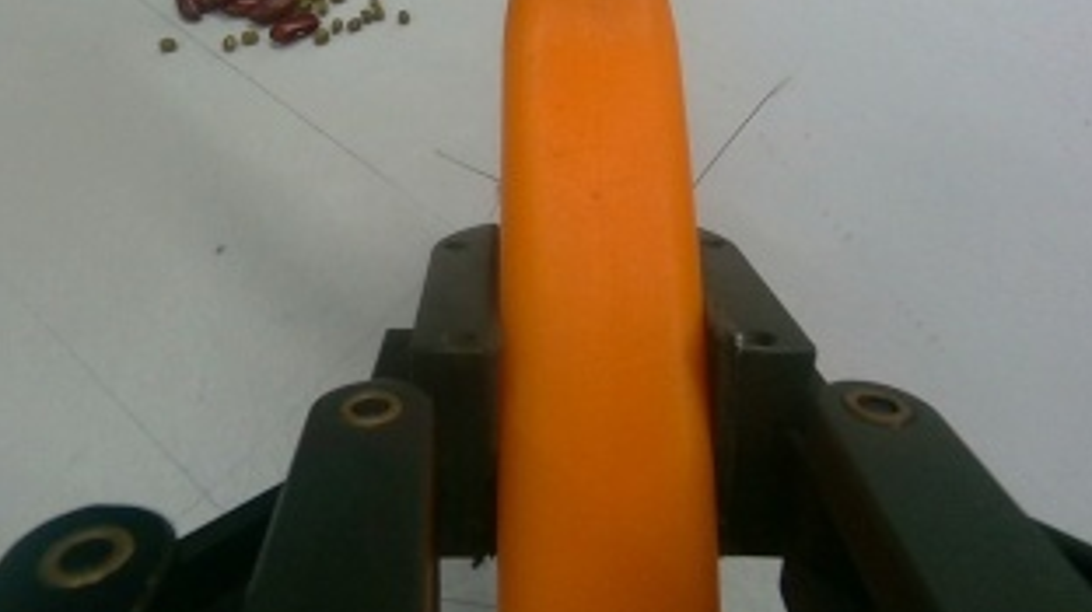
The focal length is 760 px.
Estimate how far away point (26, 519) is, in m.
0.172
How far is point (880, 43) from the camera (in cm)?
25.6
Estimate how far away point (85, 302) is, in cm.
20.1
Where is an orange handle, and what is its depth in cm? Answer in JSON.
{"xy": [607, 435], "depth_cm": 7.8}
